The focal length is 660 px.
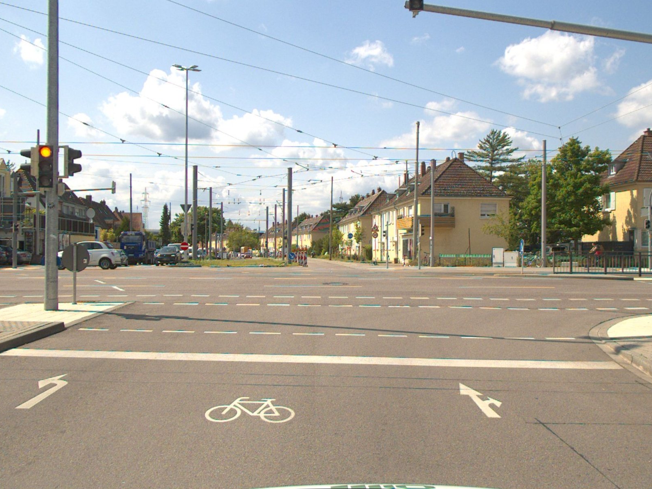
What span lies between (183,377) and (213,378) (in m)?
0.34

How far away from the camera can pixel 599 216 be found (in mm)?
47820

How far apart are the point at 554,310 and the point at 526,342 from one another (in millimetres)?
4792

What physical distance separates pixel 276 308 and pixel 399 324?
3325 millimetres

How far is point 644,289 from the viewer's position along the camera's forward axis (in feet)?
64.0

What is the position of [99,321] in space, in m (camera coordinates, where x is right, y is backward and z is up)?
(-4.04, -11.90, -1.31)

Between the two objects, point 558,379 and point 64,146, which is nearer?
point 558,379

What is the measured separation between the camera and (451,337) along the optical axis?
11048 mm

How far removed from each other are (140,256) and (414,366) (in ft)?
202

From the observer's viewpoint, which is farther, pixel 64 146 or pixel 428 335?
pixel 64 146

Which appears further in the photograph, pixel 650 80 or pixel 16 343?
pixel 650 80

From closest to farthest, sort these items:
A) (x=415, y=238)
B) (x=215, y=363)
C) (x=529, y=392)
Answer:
(x=529, y=392) → (x=215, y=363) → (x=415, y=238)

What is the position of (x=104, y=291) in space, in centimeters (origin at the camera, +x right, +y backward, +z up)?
(-602, -1814, -122)

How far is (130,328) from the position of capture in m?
11.2

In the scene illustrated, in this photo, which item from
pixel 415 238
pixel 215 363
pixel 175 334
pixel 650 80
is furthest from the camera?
pixel 415 238

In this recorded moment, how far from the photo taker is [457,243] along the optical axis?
63.1m

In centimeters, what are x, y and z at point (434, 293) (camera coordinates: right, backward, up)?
(298, -1804, -129)

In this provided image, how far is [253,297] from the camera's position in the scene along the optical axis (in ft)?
54.6

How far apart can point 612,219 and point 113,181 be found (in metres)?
38.8

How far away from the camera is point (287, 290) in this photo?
18374 mm

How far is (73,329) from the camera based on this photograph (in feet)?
35.7

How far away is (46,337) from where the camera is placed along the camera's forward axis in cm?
1001

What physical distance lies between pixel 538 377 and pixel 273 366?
3189mm
